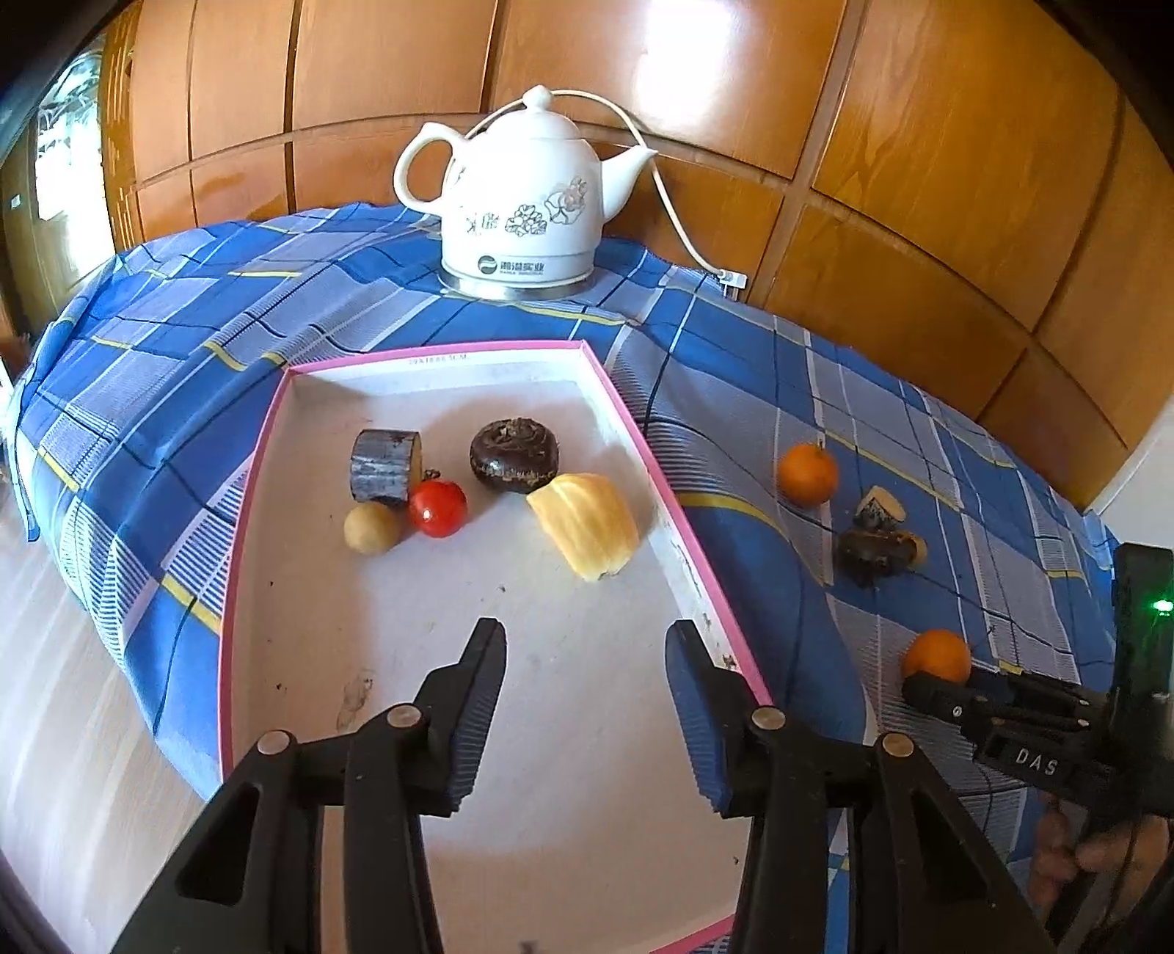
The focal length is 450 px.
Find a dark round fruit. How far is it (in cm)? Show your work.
Location: (513, 456)
Edges: (469, 456), (558, 456)
Span in the image = 558 - 469 = 89 px
Real span ~ 4.2 cm
Depth = focal length * real span / span in the image = 450 * 4.2 / 89 = 21.2 cm
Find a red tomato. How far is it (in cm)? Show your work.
Location: (439, 506)
Edges: (416, 486), (459, 529)
Span in the image = sqrt((459 - 416)**2 + (529 - 486)**2) = 61 px
Real span ~ 2.6 cm
Depth = focal length * real span / span in the image = 450 * 2.6 / 61 = 19.2 cm
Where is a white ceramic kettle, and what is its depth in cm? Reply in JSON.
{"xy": [513, 197], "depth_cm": 29.1}
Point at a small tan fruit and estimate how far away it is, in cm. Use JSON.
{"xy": [372, 528], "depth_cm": 17.2}
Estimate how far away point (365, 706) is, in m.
0.14
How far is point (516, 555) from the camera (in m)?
0.20
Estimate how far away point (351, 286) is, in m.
0.34
